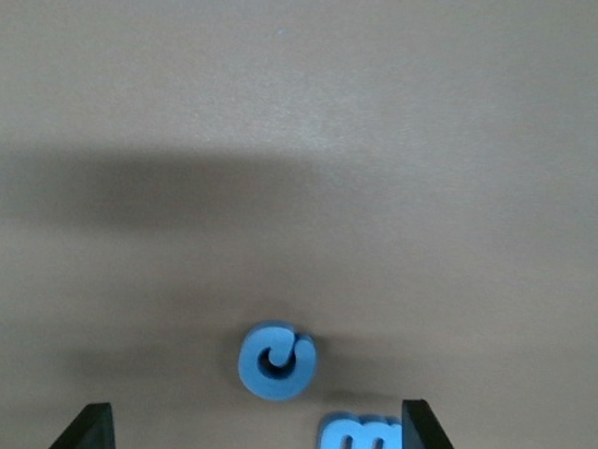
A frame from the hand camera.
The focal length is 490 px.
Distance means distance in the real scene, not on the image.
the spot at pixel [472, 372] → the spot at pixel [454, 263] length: 5.1 centimeters
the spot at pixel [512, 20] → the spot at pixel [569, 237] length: 9.6 centimeters
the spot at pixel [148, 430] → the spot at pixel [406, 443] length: 12.0 centimeters
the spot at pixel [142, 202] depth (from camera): 19.8 centimeters
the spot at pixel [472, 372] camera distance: 21.9 centimeters
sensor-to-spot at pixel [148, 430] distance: 20.9 centimeters
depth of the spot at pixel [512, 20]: 20.2 centimeters
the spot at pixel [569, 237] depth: 21.6 centimeters
